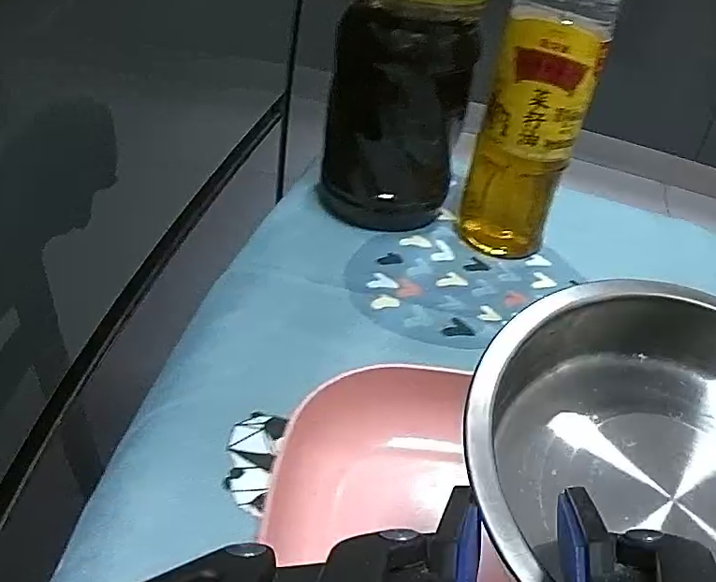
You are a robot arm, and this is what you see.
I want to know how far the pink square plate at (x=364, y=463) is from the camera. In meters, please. That's 0.272 meters.
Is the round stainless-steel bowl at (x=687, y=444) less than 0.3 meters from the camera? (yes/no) Yes
